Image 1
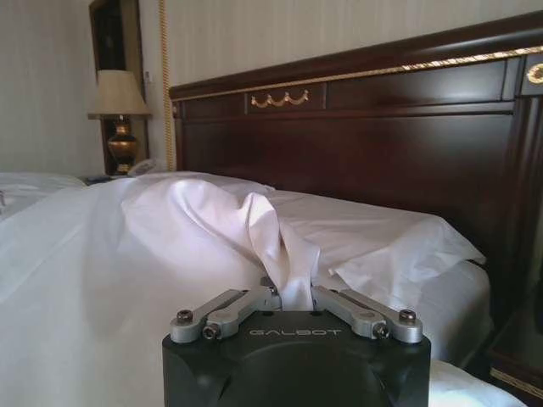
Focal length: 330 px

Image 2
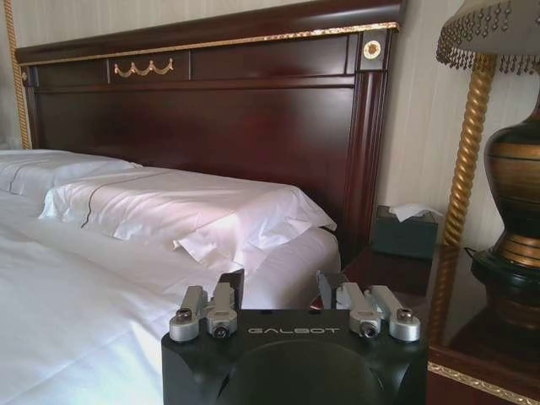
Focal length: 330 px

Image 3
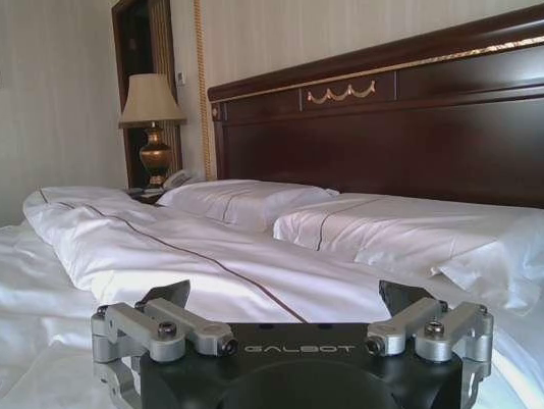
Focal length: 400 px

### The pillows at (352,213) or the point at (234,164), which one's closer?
The pillows at (352,213).

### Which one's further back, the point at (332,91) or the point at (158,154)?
The point at (158,154).

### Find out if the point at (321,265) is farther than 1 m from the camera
No.

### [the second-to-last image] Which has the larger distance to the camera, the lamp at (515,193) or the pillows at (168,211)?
The pillows.

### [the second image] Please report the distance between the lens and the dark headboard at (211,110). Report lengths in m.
1.18 m.

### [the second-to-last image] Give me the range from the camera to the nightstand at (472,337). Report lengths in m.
0.45 m.

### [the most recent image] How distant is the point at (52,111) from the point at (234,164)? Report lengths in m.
2.06 m.

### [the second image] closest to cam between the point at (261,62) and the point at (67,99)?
The point at (261,62).

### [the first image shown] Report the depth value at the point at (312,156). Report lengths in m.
1.36 m.

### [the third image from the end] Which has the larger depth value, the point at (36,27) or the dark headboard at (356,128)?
The point at (36,27).

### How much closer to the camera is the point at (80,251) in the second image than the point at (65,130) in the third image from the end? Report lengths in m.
2.54 m.

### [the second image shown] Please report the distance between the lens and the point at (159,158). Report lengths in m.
1.37 m.

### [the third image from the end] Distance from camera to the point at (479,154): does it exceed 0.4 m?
Yes.

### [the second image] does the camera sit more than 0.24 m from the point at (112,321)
Yes.

